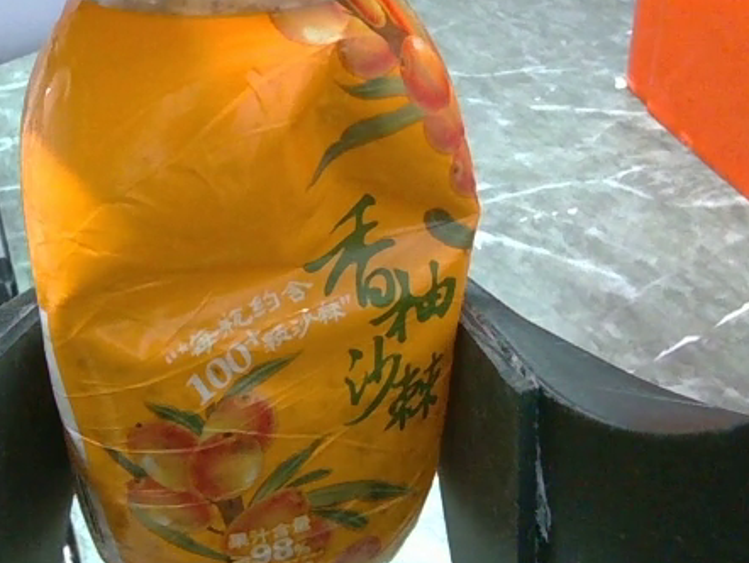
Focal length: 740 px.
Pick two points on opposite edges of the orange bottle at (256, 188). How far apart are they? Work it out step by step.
True span: about 5.7 cm
Opposite edges: (22, 188), (475, 188)
Apparent span = 475 - 22 = 453 px
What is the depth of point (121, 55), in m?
0.08
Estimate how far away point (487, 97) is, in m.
0.53
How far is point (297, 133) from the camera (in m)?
0.08
